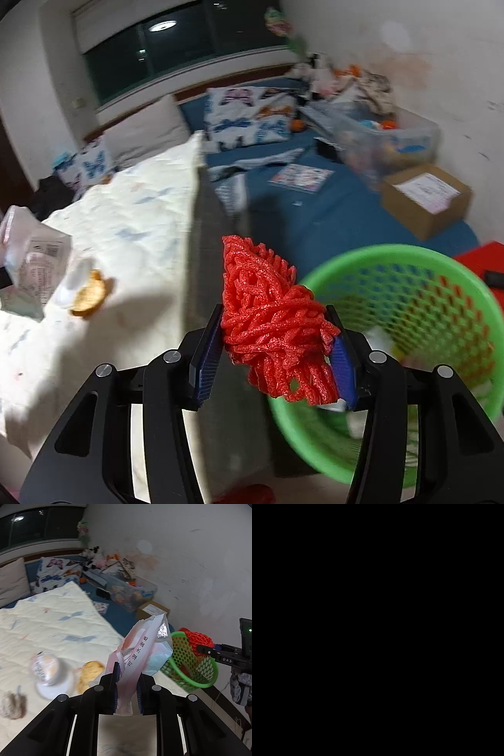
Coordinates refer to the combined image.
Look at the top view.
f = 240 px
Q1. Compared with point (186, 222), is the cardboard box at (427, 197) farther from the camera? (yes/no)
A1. yes

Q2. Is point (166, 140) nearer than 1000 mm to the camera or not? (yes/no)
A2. no

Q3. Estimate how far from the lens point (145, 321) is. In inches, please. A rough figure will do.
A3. 9 in

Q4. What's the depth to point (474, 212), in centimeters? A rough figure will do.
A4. 52 cm

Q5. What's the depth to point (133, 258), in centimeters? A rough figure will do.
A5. 31 cm

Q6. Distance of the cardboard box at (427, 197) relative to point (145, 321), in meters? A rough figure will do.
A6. 0.79 m

